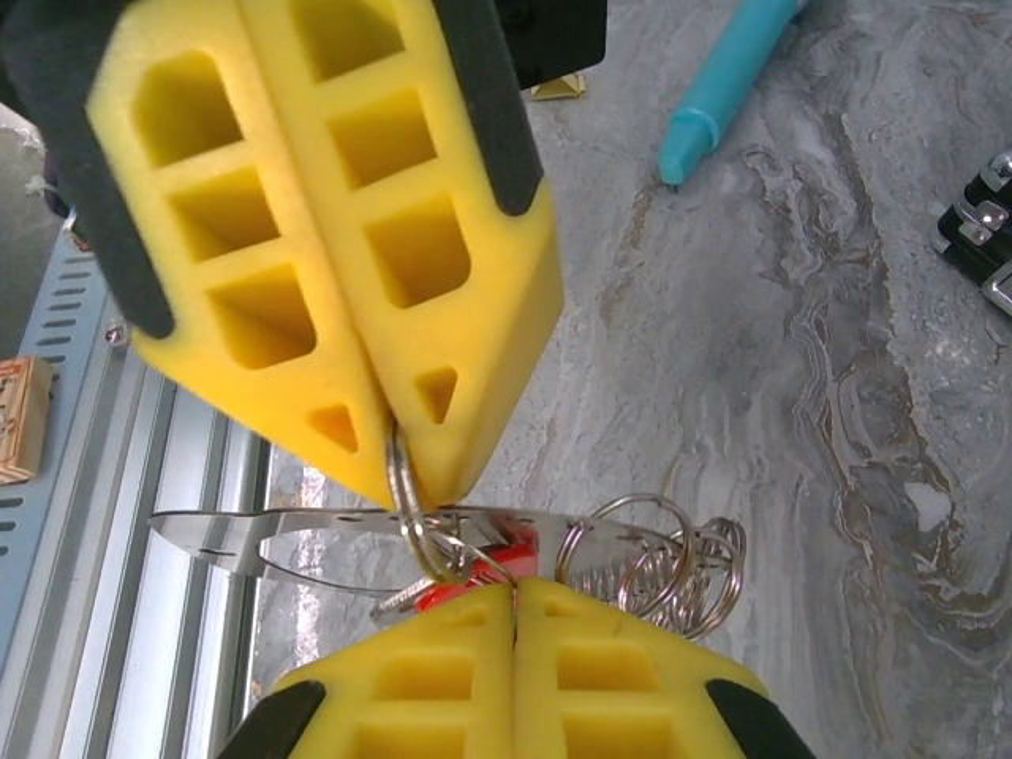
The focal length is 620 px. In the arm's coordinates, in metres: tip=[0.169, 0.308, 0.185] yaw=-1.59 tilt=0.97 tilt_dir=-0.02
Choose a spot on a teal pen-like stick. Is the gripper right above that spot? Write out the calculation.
Teal pen-like stick: at (718, 90)
Spot straight below the gripper: (515, 689)
Error right in the picture ≈ 0.123 m
Error up in the picture ≈ 0.305 m
Picture right, in the arm's axes = (cos(yaw), sin(yaw)) = (cos(-1.59), sin(-1.59)) = (-0.019, -1.000)
Picture up, in the arm's axes = (-sin(yaw), cos(yaw)) = (1.000, -0.019)
Move = error right × picture right + error up × picture up = 0.123 × (-0.019, -1.000) + 0.305 × (1.000, -0.019) = (0.303, -0.129) m
Goal = tip + move = (0.169, 0.308) + (0.303, -0.129) = (0.472, 0.179) m
Distance to move = √(0.303² + (-0.129)²) = 0.329 m
Lined up (within 0.02 m)? 0.329 ≥ 0.02, so no
